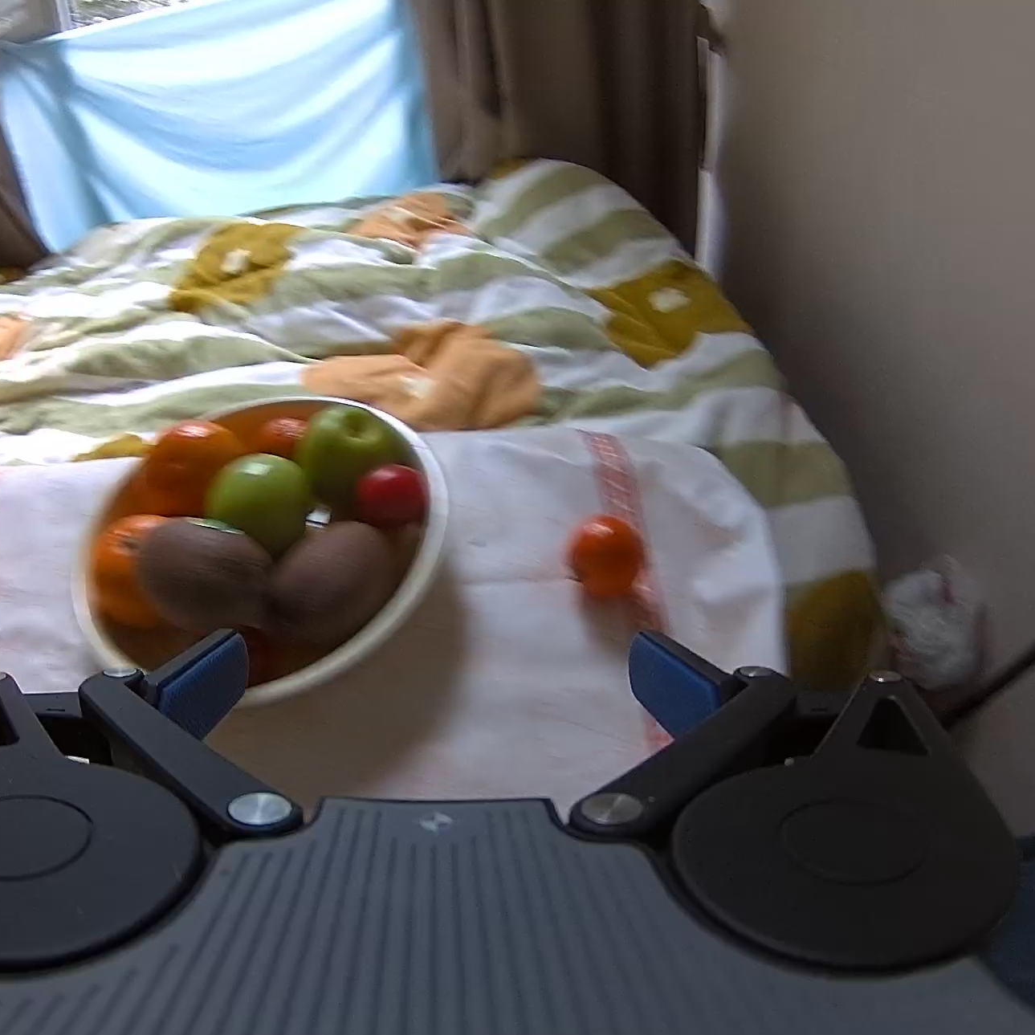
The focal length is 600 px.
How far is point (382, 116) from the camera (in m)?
1.261
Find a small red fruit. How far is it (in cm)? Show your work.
Pixel: (391, 496)
Opposite edges: (356, 497), (428, 497)
Size in the image = 428 − 356 = 72 px
Physical size ≈ 3.4 cm
Distance from the camera = focal length × physical size ÷ size in the image = 600 × 3.4 ÷ 72 = 28.3 cm
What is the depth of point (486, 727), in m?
0.241
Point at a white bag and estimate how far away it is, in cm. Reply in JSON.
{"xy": [935, 619], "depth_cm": 49.1}
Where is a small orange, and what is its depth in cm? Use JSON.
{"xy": [606, 555], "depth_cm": 26.9}
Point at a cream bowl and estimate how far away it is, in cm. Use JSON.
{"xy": [433, 515], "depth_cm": 28.3}
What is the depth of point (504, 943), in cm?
3.9
